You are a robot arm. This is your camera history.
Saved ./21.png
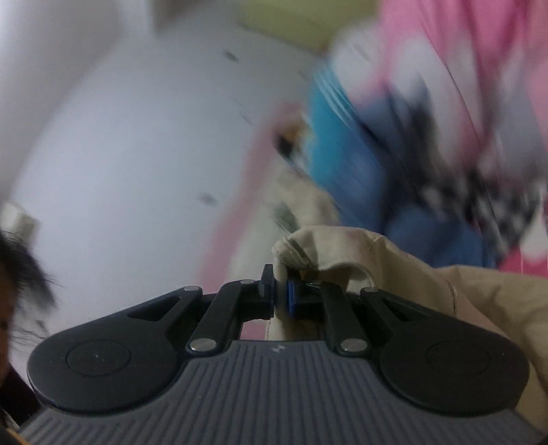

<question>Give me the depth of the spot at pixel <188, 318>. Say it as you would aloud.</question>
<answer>eight centimetres</answer>
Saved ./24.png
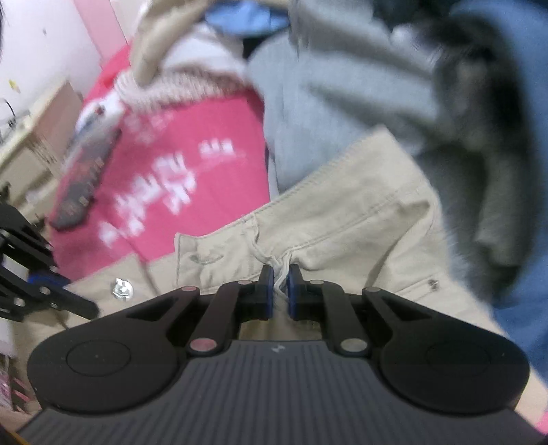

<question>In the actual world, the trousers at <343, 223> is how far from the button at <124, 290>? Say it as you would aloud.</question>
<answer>fifteen centimetres</answer>
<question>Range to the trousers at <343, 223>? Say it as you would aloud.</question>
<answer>thirteen centimetres</answer>
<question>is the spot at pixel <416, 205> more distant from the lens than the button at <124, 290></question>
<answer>no</answer>
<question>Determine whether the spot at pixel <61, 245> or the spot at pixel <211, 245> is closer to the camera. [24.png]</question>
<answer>the spot at pixel <211, 245></answer>
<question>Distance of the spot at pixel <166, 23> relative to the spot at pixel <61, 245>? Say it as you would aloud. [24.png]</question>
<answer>thirty centimetres</answer>
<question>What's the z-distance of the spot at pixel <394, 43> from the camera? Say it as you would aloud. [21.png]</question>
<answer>thirty-five centimetres</answer>
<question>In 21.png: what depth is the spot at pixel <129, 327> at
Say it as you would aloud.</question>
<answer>six centimetres</answer>
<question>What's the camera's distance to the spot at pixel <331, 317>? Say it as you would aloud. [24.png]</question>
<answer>seven centimetres</answer>
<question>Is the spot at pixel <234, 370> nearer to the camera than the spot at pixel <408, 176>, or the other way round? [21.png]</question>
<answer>the spot at pixel <234, 370></answer>
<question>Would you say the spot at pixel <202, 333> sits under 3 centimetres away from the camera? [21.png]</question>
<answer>no</answer>
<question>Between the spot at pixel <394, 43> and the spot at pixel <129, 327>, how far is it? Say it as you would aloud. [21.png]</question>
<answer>fifty-three centimetres</answer>
